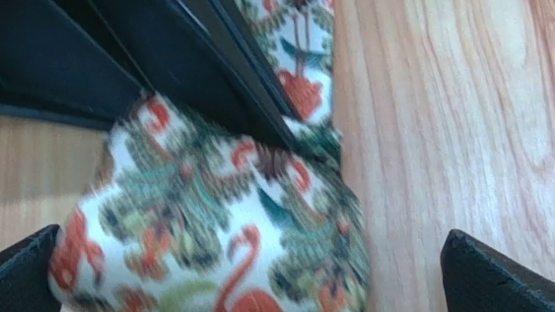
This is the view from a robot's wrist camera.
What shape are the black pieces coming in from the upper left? Long, straight and narrow
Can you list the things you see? I see a patterned fabric item, black bars, dark gripper tips and a wood-grain surface.
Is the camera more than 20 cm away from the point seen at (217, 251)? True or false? false
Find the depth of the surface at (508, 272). 12 cm
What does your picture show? It shows a close-up of a white item with a colorful flamingo and leaf print under black bars on a light wood-grain surface, with dark gripper tips at the lower edges.
